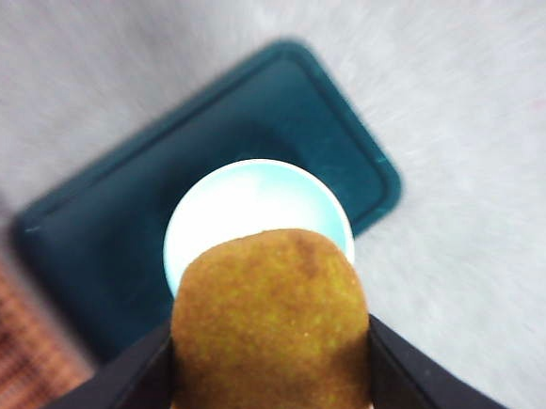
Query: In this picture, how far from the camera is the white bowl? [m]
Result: ~0.318 metres.
